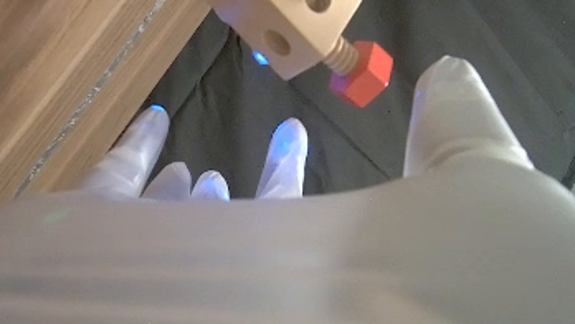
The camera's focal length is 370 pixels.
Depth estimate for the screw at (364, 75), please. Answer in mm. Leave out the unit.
143
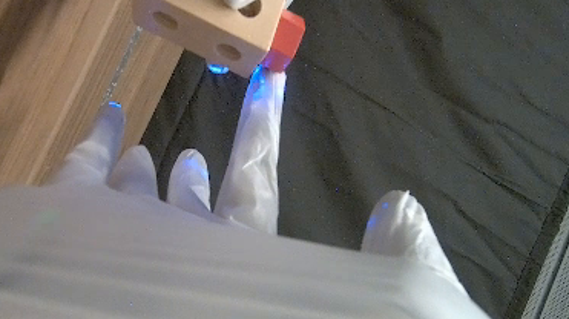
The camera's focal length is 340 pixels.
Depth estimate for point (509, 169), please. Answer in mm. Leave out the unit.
794
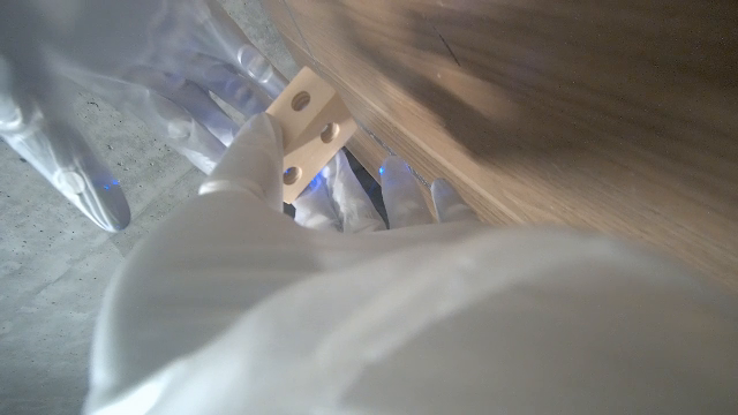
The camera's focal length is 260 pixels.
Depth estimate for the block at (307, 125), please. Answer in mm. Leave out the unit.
128
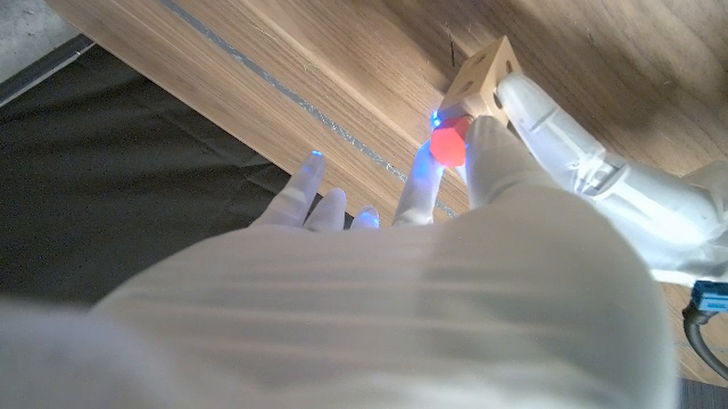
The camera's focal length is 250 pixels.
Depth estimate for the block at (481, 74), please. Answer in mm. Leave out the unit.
172
